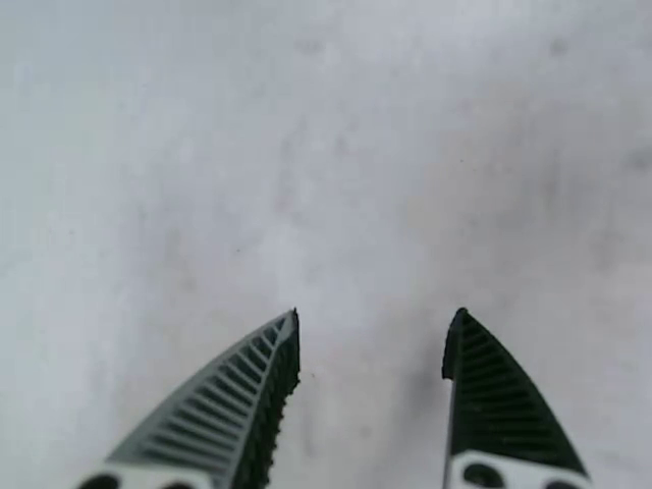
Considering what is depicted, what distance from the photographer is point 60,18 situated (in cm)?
22.8

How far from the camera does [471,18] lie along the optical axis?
153 mm

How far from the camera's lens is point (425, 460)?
0.14 meters

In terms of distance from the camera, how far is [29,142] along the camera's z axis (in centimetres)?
22.2

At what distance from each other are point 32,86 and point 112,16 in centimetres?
5.6

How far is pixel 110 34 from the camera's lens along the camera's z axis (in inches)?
8.41

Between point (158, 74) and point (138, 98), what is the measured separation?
14 mm

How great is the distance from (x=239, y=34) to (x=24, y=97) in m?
0.12

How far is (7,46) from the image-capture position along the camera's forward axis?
240 mm

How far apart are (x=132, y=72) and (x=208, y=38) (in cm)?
4.1

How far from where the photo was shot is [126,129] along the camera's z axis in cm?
20.1

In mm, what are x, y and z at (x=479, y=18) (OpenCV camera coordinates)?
(51, -75, 152)

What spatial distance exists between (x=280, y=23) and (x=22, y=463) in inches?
8.14

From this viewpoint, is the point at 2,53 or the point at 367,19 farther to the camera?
the point at 2,53

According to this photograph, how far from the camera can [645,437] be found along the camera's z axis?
0.12 metres

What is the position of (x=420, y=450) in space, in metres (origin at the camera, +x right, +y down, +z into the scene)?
(0.028, 0.061, 0.137)

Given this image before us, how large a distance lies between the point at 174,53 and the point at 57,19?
0.08 meters

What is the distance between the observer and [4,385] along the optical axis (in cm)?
20.0

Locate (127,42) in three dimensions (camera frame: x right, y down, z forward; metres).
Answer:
(-0.089, -0.092, 0.209)
